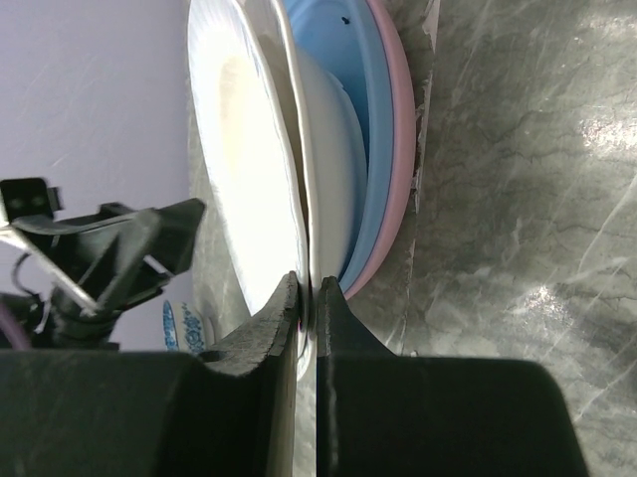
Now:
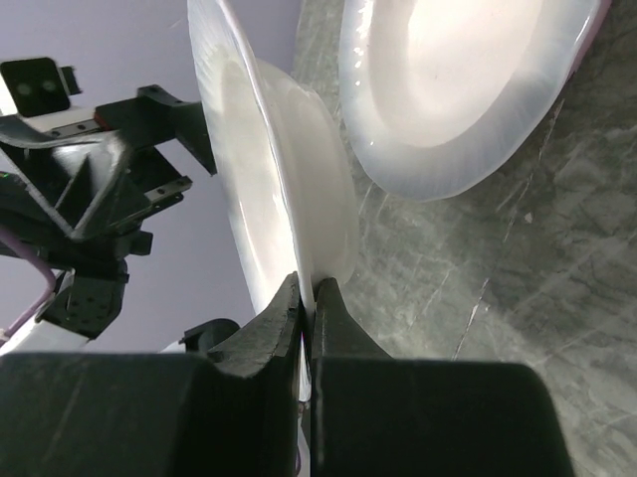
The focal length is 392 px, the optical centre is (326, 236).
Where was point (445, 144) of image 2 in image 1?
hidden
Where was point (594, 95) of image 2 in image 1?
[437, 238]
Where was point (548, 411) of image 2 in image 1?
on the gripper
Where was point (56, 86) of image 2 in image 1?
moved
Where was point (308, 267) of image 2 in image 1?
moved
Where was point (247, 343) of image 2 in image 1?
on the gripper
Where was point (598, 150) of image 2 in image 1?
[454, 292]
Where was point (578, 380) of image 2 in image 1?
out of view
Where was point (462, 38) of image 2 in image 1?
hidden
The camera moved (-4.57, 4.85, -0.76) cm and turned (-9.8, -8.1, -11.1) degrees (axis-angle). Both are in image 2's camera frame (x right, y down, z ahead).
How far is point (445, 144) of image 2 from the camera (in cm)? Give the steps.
Same point in image 1: hidden, so can't triangulate
Depth ≈ 21.2 cm
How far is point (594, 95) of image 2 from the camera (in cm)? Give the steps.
Same point in image 1: (437, 238)
Lens distortion: small
With the camera's turn undone = (437, 238) rotated by (9.8, 8.1, 11.1) degrees = (505, 197)
Parallax in y = 197 − 95 = 102 px
Pixels from centre = 197 − 236 = -39 px
Depth = (focal length × move down − pixels from centre × move ahead) / parallax = (392 × 4.85 − (-39) × (-0.76)) / 102 = (1901.2 − 29.64) / 102 = 1871.56 / 102 = 18.3 cm
